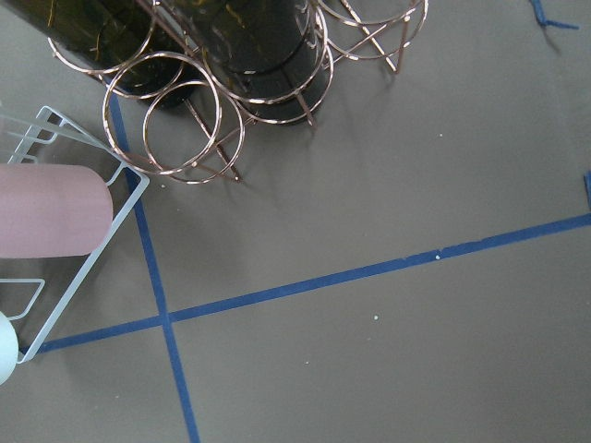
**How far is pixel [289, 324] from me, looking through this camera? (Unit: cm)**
40.4 cm.

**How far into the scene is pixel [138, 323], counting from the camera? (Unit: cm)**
42.6 cm.

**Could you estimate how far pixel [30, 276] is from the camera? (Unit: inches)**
17.5 in.

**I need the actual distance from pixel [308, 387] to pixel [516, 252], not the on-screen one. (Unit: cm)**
22.3 cm.

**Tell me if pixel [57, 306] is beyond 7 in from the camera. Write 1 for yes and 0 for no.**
1

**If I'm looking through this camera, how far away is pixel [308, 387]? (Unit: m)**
0.400 m.

